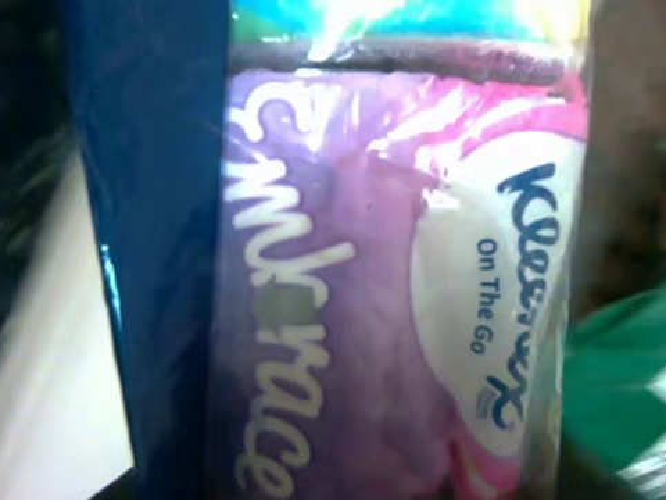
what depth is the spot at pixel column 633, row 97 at 0.28 meters.
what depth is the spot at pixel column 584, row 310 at 0.32 meters.
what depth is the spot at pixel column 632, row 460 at 0.25 meters.
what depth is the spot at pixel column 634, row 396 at 0.25 meters.
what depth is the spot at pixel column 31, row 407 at 0.40 meters.
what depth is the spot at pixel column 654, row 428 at 0.24 meters.
